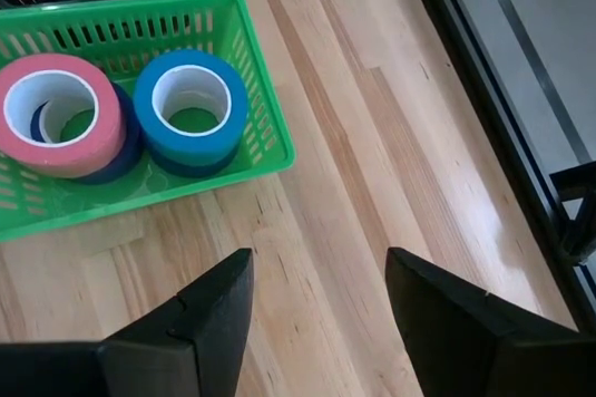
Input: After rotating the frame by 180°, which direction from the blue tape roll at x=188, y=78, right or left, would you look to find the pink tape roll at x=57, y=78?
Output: right
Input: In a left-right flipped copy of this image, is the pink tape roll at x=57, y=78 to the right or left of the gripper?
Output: right
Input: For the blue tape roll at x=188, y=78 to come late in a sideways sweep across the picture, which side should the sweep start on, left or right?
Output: right
